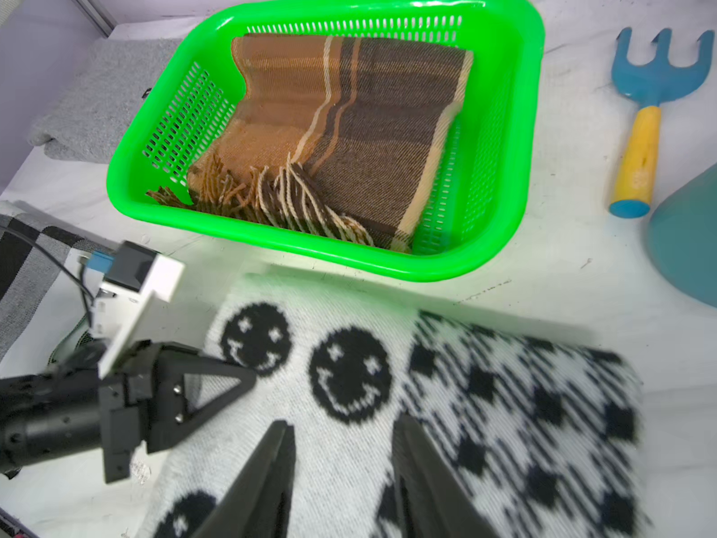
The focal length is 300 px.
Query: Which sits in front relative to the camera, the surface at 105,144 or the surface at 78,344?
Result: the surface at 78,344
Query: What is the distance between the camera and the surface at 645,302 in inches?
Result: about 10.0 inches
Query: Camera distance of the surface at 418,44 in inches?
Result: about 11.7 inches
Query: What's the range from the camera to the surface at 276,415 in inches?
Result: about 9.7 inches
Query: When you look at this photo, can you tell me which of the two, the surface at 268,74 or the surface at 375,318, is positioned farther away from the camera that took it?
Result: the surface at 268,74
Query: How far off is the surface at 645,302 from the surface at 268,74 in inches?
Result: about 16.6 inches
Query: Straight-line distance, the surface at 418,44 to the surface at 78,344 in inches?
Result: about 18.8 inches
